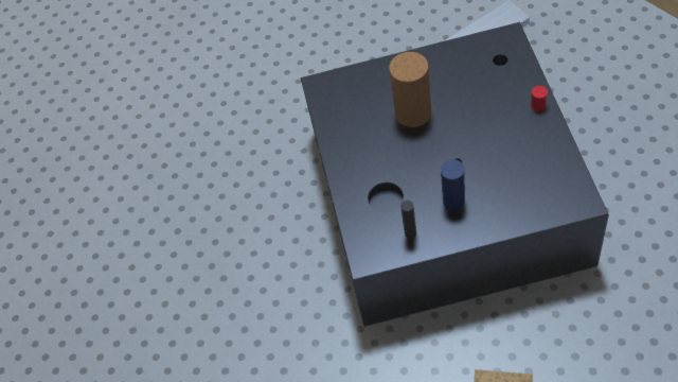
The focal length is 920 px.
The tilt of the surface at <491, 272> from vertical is 0°.
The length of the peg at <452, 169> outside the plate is 2.4 centimetres.
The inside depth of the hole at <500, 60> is 0.7 centimetres.
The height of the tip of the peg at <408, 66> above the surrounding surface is 3.3 centimetres.
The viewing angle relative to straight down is 34°.
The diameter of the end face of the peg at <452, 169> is 1.0 centimetres.
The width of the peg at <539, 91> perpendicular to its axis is 0.7 centimetres.
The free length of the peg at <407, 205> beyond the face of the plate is 2.3 centimetres.
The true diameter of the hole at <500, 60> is 0.7 centimetres.
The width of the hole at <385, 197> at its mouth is 1.6 centimetres.
